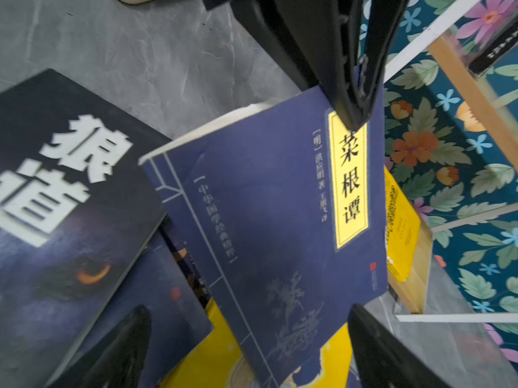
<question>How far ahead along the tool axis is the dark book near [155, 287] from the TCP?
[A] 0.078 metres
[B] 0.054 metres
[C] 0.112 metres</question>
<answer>[B] 0.054 metres</answer>
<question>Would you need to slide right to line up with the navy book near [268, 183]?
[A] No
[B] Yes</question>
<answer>[B] Yes</answer>
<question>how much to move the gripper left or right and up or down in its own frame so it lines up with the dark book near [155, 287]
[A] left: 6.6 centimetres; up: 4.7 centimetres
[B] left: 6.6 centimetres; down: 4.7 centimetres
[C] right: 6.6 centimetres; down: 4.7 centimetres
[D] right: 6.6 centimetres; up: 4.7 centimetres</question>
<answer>[B] left: 6.6 centimetres; down: 4.7 centimetres</answer>
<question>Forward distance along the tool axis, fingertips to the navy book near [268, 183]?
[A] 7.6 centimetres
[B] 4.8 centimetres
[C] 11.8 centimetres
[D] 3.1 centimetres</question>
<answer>[D] 3.1 centimetres</answer>
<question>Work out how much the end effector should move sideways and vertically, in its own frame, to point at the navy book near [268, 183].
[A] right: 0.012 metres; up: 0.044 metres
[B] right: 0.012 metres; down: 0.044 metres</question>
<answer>[A] right: 0.012 metres; up: 0.044 metres</answer>
